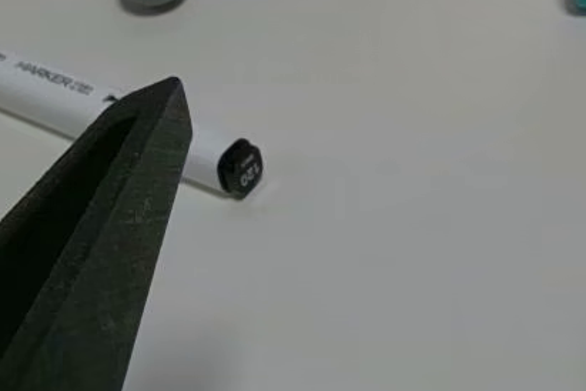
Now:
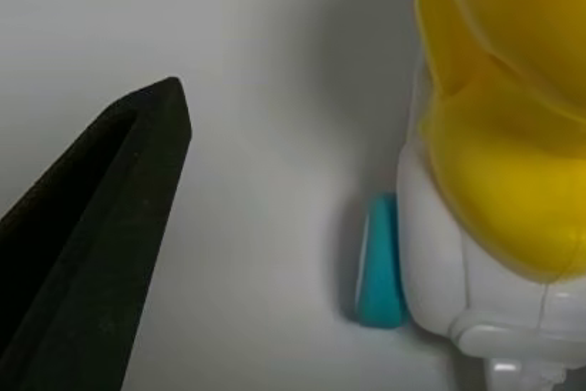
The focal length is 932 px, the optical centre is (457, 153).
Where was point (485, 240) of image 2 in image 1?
out of view
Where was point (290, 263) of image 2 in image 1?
out of view
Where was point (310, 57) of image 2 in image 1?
out of view
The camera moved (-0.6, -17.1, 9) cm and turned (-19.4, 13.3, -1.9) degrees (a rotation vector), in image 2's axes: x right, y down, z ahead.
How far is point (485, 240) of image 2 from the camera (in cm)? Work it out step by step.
Match in image 1: out of view, so can't triangulate
Estimated depth: about 14.6 cm
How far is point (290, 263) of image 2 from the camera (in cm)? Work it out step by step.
Match in image 1: out of view, so can't triangulate
Estimated depth: about 17.8 cm
